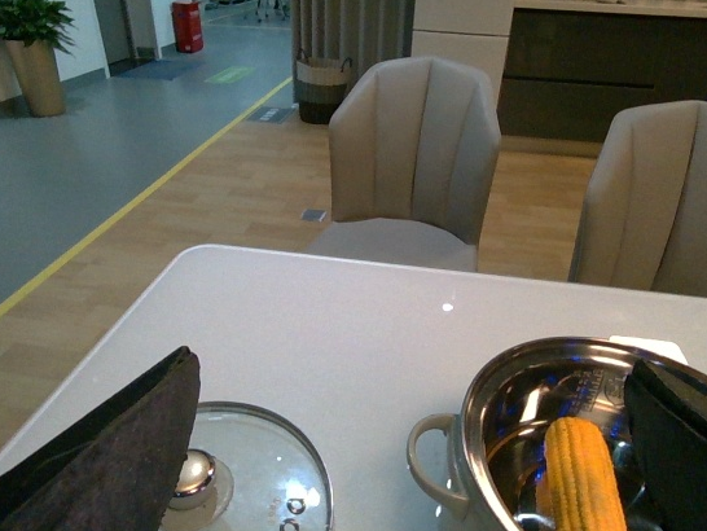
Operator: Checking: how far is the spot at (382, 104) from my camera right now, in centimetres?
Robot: around 148.0 centimetres
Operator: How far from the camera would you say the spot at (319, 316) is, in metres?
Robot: around 0.710 metres
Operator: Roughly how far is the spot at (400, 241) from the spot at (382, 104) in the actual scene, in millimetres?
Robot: around 398 millimetres
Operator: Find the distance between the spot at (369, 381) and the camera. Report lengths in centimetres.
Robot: around 60.6 centimetres
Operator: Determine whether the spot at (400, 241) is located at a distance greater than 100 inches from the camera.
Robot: no
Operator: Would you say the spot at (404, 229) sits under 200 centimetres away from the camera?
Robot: yes
